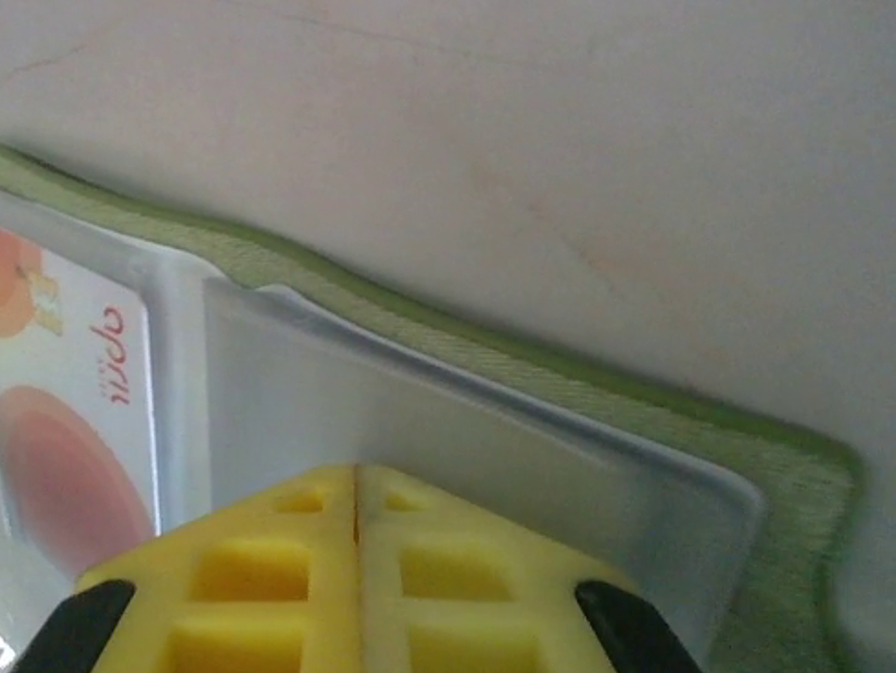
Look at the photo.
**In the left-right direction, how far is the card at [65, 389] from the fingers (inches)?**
2.1 in left to line up with the card at [65, 389].

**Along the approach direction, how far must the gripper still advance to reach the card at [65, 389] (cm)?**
About 3.9 cm.

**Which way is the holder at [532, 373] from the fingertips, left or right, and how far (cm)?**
About 2.0 cm right, I think.

